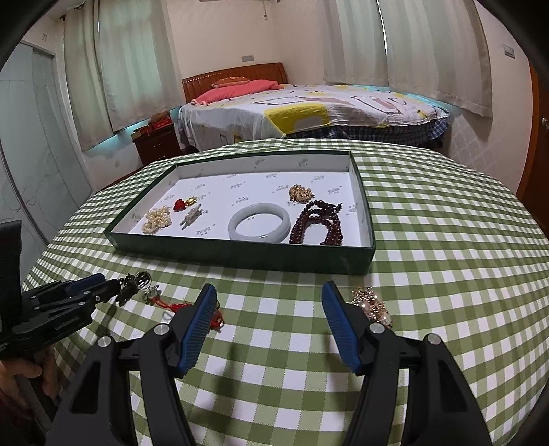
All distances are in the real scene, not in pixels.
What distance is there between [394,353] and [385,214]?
21.0cm

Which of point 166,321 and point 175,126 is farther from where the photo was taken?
point 175,126

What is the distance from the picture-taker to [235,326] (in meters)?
0.154

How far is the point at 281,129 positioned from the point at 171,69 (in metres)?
2.140

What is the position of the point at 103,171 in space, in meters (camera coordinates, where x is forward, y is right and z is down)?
(1.889, -2.000, -0.784)

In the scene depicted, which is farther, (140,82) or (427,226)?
(140,82)

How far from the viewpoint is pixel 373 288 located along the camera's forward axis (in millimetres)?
159

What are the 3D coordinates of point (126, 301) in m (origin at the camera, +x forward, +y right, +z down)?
(0.184, -0.154, 0.072)

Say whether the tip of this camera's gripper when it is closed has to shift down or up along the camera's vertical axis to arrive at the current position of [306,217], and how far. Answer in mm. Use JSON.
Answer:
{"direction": "up", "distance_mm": 56}

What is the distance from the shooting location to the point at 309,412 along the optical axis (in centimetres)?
9.7

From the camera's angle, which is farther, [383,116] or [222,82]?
[222,82]

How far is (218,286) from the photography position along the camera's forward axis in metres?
0.188

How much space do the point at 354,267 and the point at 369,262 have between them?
1.3 cm

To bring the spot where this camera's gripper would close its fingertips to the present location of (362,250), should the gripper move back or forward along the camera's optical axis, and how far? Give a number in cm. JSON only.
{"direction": "forward", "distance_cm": 2.1}

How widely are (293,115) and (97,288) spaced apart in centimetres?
61.9

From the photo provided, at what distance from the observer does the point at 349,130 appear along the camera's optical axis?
650 millimetres

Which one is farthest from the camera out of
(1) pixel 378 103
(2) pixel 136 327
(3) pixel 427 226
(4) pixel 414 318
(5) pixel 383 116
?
(1) pixel 378 103

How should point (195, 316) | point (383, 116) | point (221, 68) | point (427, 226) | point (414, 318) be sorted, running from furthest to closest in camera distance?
point (221, 68)
point (383, 116)
point (427, 226)
point (414, 318)
point (195, 316)

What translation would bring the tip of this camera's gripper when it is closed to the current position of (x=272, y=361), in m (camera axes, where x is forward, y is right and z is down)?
(0.000, 0.002, 0.052)

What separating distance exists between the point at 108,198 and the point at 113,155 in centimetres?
216.8

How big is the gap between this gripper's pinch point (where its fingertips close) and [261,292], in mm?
49

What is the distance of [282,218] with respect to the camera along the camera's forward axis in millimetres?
242

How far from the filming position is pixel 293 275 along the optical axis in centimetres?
18.5

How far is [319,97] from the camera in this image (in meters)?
0.776

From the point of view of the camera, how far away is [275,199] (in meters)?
0.279

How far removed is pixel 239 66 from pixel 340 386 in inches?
117.73

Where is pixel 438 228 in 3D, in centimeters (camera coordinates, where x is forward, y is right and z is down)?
(19.3, 20.7, -0.9)
